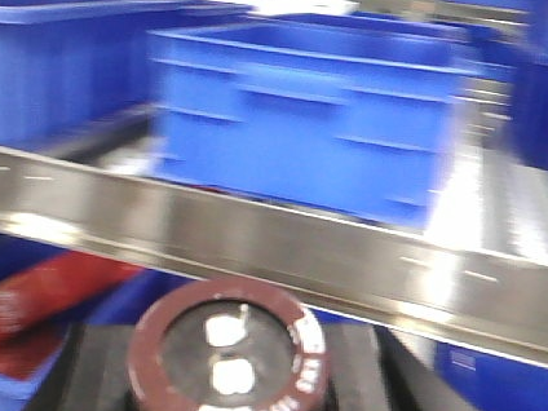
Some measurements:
The blue plastic bin at pixel (313, 123) is how far from the camera? Roughly is fine. It may not be in the frame, in which case answer "not visible".
0.64 m
depth from camera for the point at (150, 186)
Roughly is fine.
0.63 m
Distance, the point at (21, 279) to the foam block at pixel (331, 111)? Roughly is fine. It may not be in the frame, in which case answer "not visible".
not visible
what is distance of the point at (234, 124) to the camera
Roughly is fine.
0.66 m
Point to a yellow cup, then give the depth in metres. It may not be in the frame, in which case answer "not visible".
not visible
